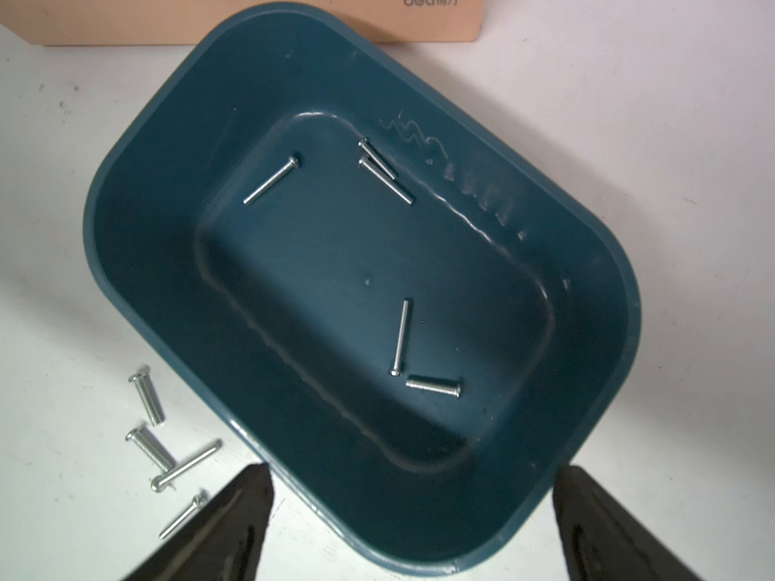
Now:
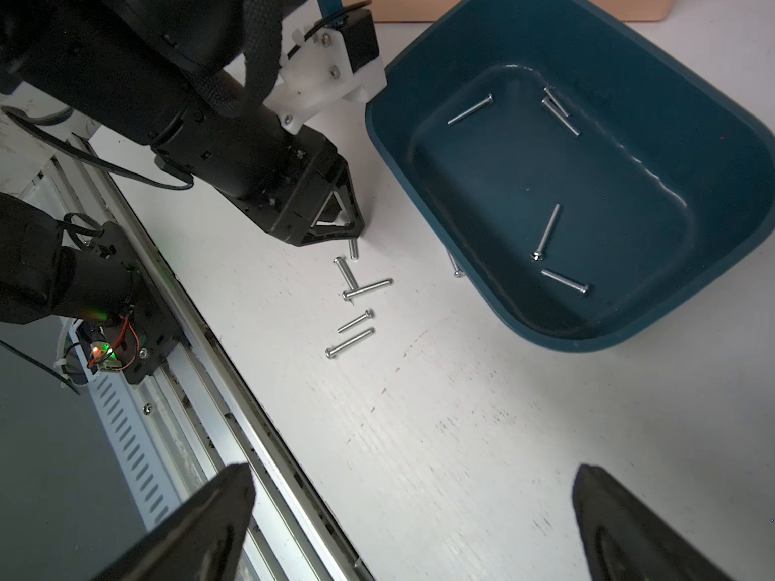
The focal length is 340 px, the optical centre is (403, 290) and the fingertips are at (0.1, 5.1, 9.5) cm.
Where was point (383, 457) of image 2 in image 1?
out of view
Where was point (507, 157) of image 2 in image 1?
[334, 241]
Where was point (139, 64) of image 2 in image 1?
out of view
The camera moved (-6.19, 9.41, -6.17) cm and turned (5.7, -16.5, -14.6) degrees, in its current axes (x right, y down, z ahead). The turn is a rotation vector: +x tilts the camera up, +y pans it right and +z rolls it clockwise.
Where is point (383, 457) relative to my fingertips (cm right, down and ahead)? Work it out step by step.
Match in image 1: out of view, so can't triangulate
Estimated depth ≈ 25.8 cm
Right of the camera ≈ -1.5 cm
Down from the camera ≈ 11.8 cm
Offset = (right, down, depth) - fingertips = (-1.5, 11.8, 25.8) - (0.1, 5.1, 9.5) = (-1.6, 6.7, 16.3) cm
Between the fingers? no
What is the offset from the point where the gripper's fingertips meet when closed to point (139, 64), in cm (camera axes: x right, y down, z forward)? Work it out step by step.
Match in image 1: out of view, so can't triangulate
Estimated depth ≈ 14.8 cm
Right of the camera ≈ -11.6 cm
Down from the camera ≈ -9.2 cm
Offset = (right, down, depth) - fingertips = (-11.6, -9.2, 14.8) - (0.1, 5.1, 9.5) = (-11.7, -14.3, 5.3) cm
Between the fingers? no
